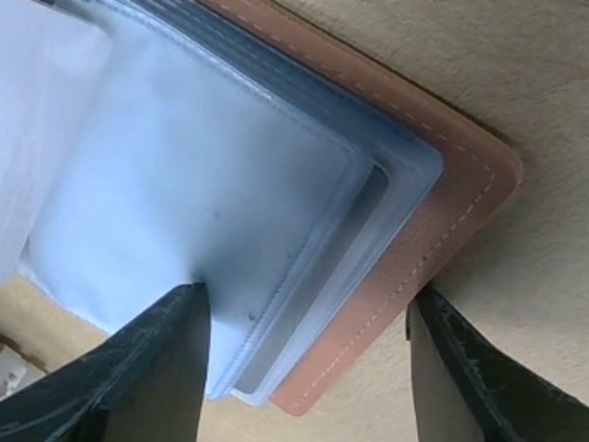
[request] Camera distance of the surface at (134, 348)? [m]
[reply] The camera is 0.106 m from the surface at (134, 348).
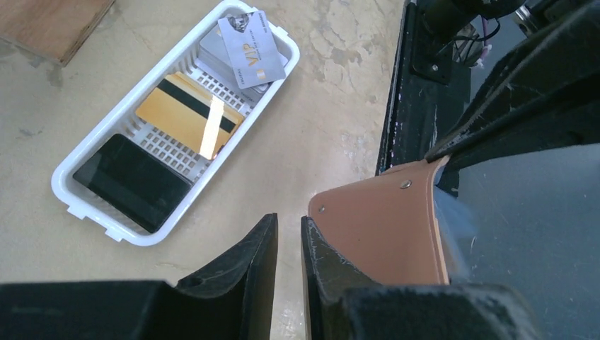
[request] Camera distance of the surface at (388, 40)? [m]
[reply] The camera is 0.458 m from the surface at (388, 40).
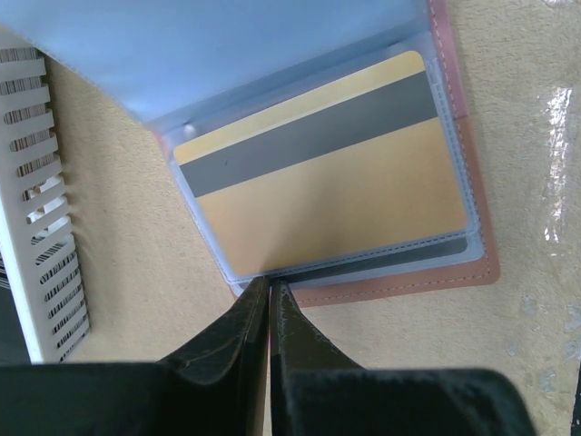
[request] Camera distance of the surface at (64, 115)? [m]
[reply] The camera is 0.154 m from the surface at (64, 115).
